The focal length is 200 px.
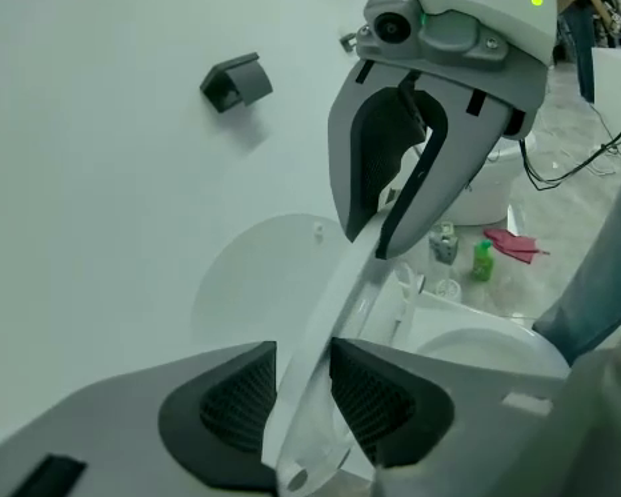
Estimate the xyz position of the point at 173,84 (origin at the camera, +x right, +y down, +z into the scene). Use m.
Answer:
(-0.361, -0.429, 0.372)

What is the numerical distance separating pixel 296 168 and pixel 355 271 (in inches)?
26.76

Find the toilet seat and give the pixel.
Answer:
[325, 312]

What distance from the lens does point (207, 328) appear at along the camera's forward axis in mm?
215

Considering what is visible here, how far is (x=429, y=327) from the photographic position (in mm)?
414

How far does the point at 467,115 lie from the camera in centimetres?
7.2

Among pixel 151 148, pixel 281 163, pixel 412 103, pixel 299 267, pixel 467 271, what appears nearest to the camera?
pixel 412 103

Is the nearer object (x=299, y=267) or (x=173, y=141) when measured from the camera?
(x=299, y=267)

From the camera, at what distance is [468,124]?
2.85 inches

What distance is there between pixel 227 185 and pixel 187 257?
222 mm

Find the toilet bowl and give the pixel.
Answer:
(487, 355)

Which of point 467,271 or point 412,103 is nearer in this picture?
point 412,103

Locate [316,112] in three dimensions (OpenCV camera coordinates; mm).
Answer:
(28, -598, 777)

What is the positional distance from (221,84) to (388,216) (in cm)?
58.6

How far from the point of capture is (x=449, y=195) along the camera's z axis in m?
0.08

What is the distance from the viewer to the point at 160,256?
0.40 meters

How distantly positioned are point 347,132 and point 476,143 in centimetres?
7.2

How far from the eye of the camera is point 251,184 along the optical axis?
57.5 centimetres

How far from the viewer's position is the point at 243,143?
545mm
